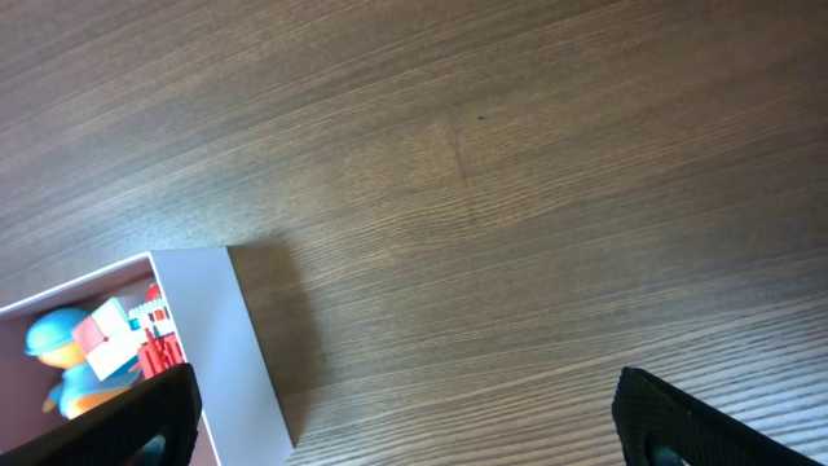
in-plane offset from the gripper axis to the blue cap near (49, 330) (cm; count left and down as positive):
[+30.0, +14.6]
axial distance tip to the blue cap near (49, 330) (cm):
20.5
